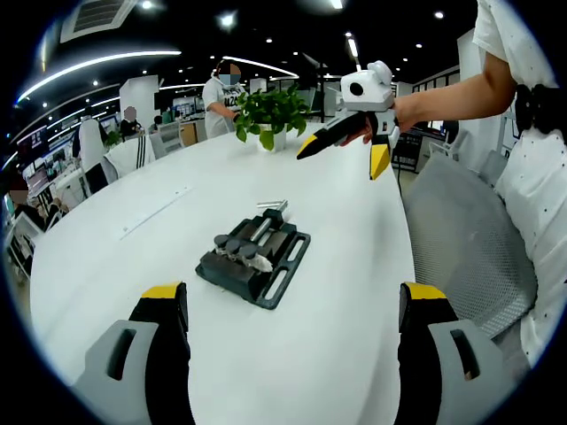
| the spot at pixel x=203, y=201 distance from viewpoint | 45.7 centimeters |
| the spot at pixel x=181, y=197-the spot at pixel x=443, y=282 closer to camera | The spot at pixel x=443, y=282 |
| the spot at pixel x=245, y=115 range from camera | 72.4 centimeters |
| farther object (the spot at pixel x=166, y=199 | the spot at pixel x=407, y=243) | The spot at pixel x=166, y=199 |
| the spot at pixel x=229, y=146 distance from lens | 98.6 centimeters |
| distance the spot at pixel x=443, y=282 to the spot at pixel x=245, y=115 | 84.6 centimeters |
